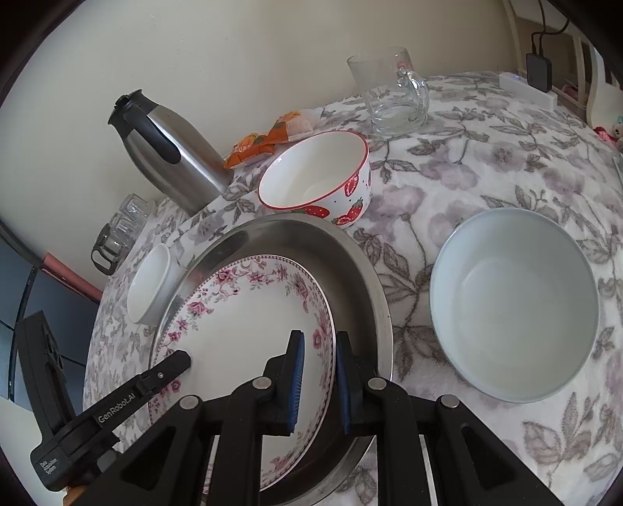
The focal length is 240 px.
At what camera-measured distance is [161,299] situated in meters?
0.24

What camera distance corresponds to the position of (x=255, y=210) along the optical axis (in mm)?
317

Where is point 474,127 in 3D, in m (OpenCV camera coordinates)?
(0.207, -0.194, 0.217)

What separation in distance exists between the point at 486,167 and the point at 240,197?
33.6cm

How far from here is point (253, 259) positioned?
0.19 metres

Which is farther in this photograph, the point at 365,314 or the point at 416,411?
the point at 365,314

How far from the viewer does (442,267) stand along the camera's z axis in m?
0.12

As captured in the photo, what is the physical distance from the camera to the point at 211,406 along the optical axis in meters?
0.07

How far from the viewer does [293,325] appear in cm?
16.0

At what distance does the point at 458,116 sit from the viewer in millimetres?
238

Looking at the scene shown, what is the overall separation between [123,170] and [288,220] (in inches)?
28.51

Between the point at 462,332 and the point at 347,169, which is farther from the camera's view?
the point at 347,169

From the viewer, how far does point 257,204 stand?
32.2cm

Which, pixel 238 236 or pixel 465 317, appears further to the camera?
pixel 238 236

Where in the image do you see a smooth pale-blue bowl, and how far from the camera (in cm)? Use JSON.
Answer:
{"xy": [514, 304], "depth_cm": 12.0}

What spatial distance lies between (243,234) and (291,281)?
83mm

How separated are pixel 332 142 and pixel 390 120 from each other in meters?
0.11

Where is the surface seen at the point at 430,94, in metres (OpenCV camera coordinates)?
(0.198, -0.310, 0.289)
